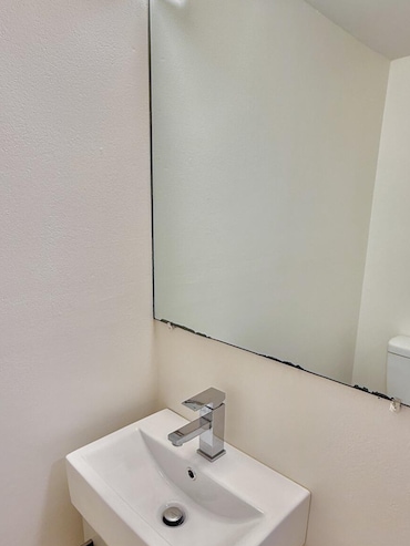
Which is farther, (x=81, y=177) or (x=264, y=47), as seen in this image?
(x=264, y=47)

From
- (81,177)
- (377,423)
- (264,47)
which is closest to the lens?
(377,423)

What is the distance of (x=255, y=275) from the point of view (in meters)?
1.24

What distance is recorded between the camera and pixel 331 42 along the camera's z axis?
3.90ft

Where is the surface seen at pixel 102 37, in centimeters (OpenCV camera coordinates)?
(-25, -57, 100)

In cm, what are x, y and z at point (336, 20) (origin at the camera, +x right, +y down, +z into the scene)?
(35, -68, 116)

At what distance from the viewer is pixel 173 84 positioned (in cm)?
116

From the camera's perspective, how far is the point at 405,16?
1.03 meters

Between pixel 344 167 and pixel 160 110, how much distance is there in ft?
1.84

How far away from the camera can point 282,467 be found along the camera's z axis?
3.10 feet

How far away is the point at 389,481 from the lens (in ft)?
2.48

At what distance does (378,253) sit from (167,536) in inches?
35.6

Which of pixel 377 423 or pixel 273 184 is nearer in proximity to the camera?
pixel 377 423

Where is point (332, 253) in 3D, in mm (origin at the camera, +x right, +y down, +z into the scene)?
(377, -53, 1203)

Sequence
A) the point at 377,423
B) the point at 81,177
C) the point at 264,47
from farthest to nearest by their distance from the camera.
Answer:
1. the point at 264,47
2. the point at 81,177
3. the point at 377,423

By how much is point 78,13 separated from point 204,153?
0.47m

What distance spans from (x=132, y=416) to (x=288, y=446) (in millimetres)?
521

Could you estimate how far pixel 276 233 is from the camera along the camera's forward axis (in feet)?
4.14

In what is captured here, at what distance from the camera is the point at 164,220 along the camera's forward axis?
1.20m

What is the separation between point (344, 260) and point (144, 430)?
30.2 inches

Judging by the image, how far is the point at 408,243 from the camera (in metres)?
1.01

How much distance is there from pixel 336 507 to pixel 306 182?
900mm

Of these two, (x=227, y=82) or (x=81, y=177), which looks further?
(x=227, y=82)
